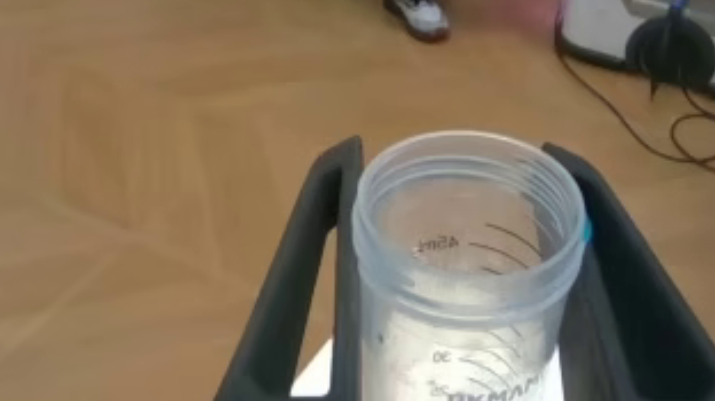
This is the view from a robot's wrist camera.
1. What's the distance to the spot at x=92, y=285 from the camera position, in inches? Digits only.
50.6
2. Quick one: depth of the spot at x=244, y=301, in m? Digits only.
1.243
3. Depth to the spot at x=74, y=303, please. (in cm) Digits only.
125.4
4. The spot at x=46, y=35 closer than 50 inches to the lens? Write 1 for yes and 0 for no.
0
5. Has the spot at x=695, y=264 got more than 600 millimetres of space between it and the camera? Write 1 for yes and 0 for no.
1
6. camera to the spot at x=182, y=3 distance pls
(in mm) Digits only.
2054
